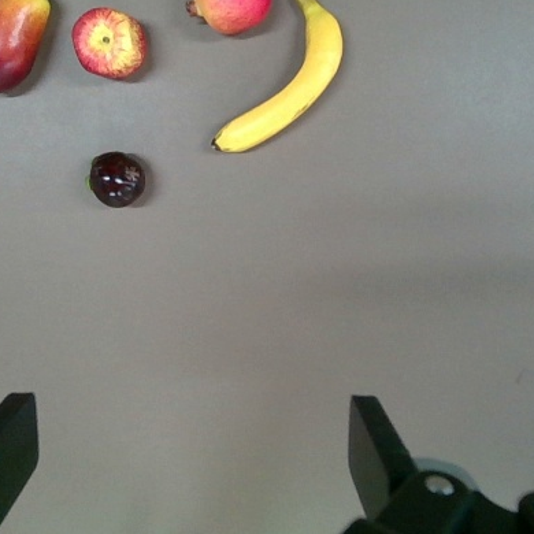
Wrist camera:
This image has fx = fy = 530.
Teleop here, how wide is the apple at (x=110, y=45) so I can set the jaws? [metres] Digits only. 0.076
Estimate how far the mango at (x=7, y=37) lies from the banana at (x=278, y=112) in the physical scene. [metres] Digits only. 0.292
